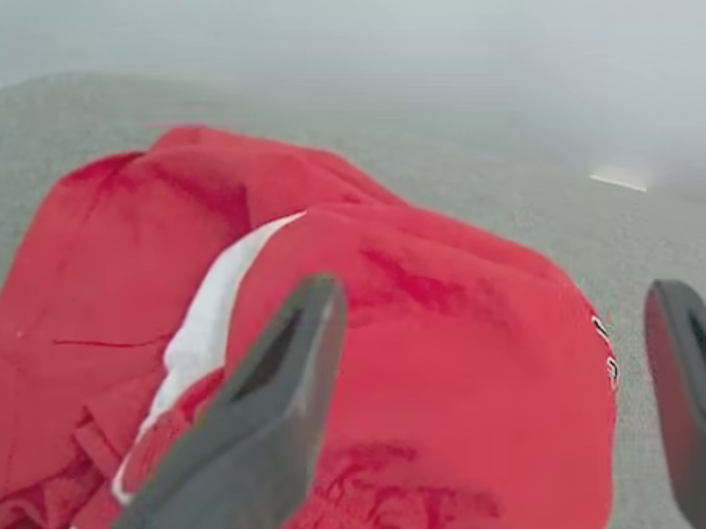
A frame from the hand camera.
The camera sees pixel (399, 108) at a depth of 69.0 cm.
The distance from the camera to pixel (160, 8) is 63.1 cm.
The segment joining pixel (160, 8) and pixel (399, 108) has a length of 20.8 cm.
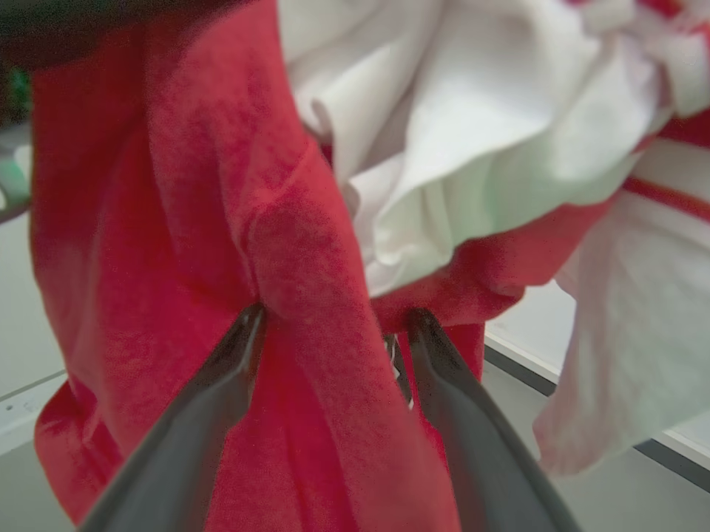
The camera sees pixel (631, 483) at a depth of 52.6 cm.
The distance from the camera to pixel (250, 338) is 8.8 cm.
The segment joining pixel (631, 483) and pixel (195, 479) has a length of 71.7 cm.
